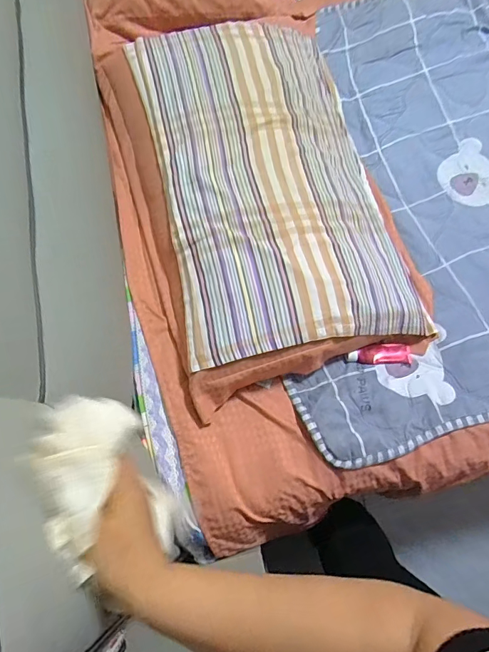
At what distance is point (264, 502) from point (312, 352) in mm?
280

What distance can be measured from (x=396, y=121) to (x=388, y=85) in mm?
109

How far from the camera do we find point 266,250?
77.9cm

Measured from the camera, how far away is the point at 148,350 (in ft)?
2.623

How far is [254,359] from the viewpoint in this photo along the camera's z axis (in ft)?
2.417

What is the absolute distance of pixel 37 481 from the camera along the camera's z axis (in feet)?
1.086

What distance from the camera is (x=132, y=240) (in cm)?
87.6

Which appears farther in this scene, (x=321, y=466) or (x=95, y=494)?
(x=321, y=466)

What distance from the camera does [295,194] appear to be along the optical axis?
847mm

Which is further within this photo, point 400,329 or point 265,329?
point 400,329

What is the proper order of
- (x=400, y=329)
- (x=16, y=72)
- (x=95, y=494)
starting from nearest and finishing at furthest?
(x=95, y=494)
(x=16, y=72)
(x=400, y=329)

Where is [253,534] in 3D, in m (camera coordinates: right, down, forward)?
(0.017, 0.388, 0.783)

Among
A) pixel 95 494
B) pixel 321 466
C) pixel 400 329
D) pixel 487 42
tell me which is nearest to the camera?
pixel 95 494

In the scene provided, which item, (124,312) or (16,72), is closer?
(16,72)

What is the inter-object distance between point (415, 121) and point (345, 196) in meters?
0.356

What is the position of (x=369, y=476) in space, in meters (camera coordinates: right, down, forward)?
(0.232, 0.278, 0.780)

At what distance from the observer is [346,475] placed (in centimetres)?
76.7

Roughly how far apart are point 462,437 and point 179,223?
2.219ft

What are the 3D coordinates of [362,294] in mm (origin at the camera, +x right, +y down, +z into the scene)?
(224, -60, 804)

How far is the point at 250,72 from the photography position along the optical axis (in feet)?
2.991

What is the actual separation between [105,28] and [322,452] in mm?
1091

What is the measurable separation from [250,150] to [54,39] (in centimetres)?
41.1

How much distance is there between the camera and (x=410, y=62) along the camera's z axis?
110.6cm
